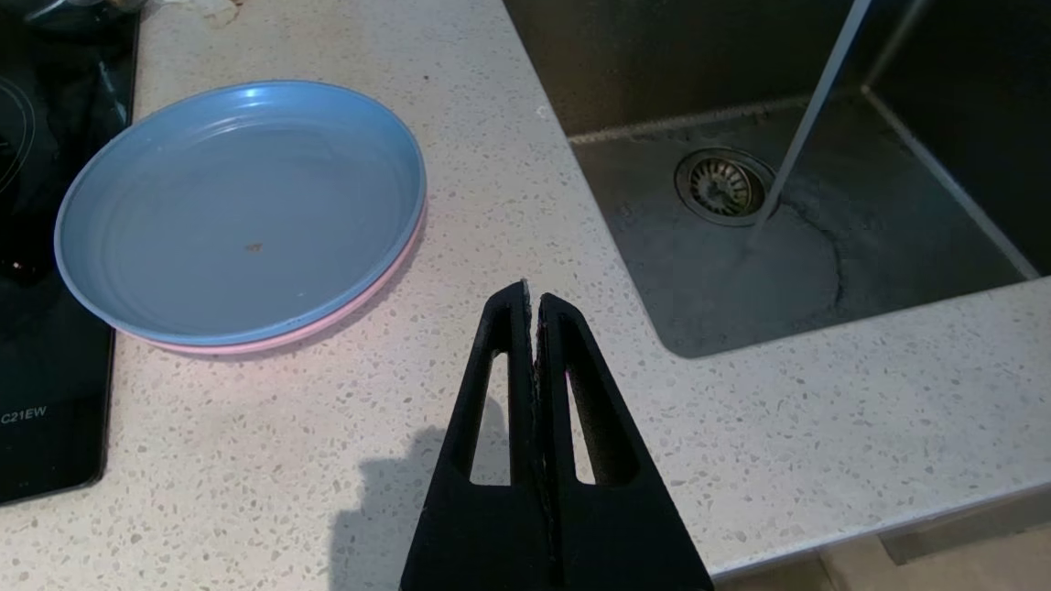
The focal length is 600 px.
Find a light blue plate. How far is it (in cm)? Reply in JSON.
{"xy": [239, 211], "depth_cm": 33.7}
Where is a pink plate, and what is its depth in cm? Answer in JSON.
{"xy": [321, 326], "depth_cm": 28.9}
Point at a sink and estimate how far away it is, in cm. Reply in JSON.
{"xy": [797, 271], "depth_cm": 61.6}
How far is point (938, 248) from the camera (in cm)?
62.4
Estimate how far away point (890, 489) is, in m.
0.269
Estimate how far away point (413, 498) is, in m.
0.271
